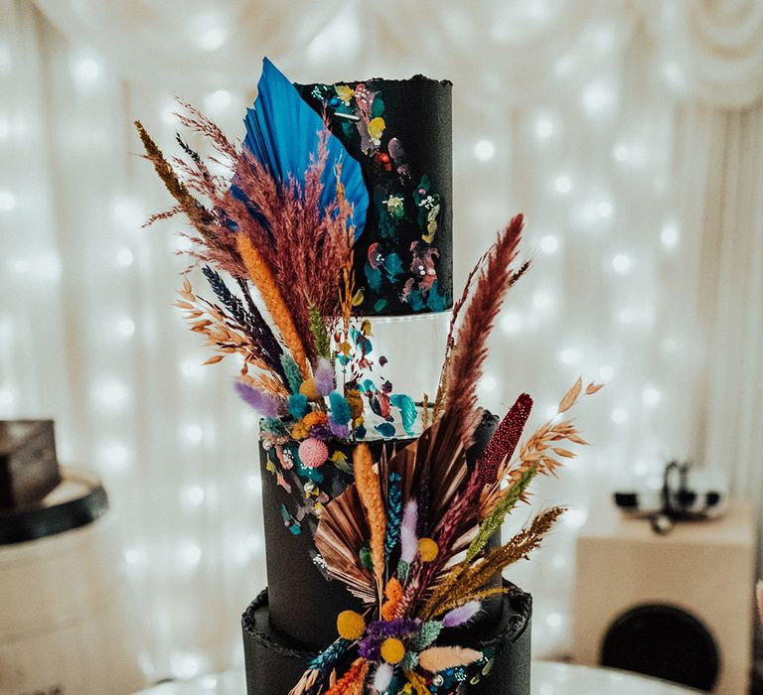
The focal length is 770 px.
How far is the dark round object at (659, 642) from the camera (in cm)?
204.1
